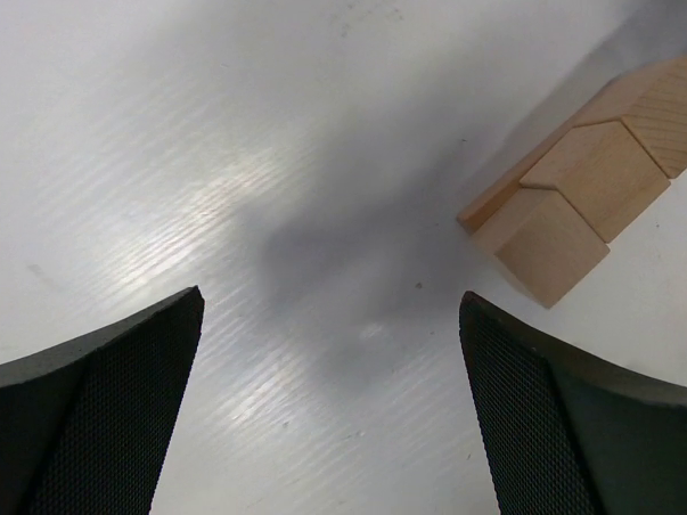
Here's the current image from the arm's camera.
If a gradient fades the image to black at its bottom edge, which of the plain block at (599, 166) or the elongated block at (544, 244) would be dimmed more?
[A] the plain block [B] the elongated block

[B]

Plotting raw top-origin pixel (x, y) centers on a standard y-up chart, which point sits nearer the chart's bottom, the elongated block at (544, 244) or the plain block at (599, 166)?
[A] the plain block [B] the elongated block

[A]

